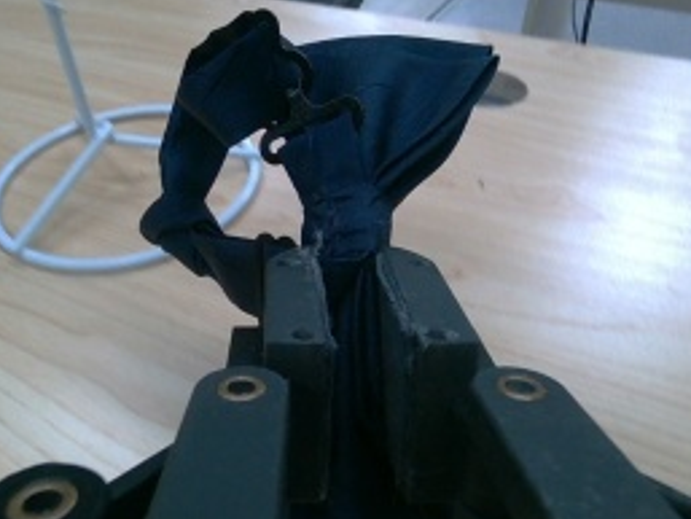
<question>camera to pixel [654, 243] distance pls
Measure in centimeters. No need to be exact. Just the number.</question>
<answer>26</answer>
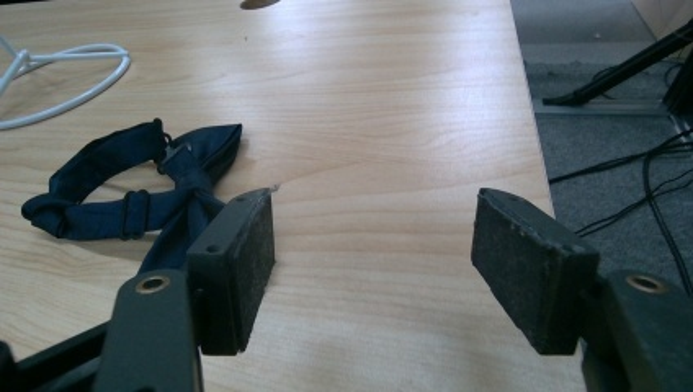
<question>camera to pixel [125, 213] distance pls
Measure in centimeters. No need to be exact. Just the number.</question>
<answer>17</answer>
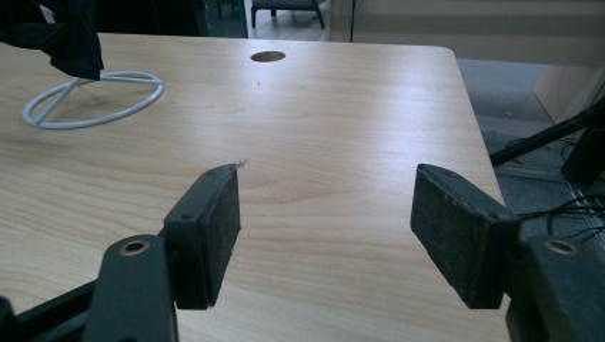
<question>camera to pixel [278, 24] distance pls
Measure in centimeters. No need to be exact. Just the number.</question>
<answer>340</answer>
